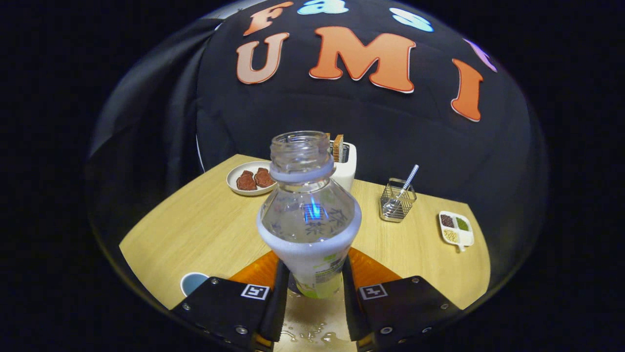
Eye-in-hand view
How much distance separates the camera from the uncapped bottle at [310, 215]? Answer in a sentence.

The uncapped bottle at [310, 215] sits about 7.8 centimeters away.

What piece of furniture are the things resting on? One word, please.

Table

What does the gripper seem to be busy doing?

Holding an open clear bottle

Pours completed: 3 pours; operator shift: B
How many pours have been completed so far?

3 pours

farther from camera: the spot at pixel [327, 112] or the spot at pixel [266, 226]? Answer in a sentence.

That would be the spot at pixel [327, 112].

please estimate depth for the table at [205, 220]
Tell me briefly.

About 35.7 centimeters.

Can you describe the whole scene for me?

Seen through a round fisheye view, a gripper is at a clear, open-topped object in front of a light wooden surface. Behind it are a plate of reddish-brown pieces, a white object, a small wire basket and a white tray with compartments. A dark backdrop with large colourful letters hangs at the back.

